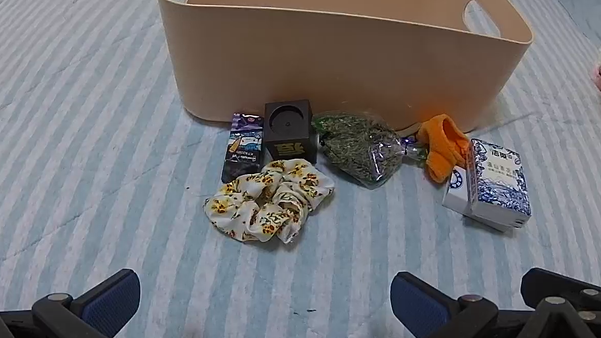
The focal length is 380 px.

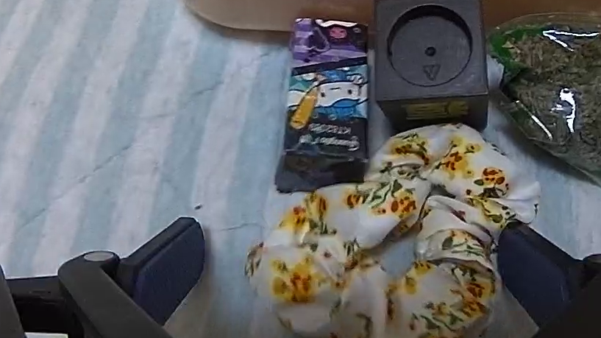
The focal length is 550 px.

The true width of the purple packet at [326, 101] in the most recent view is 0.024 meters.
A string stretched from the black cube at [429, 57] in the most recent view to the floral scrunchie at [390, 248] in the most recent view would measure 0.054 meters.
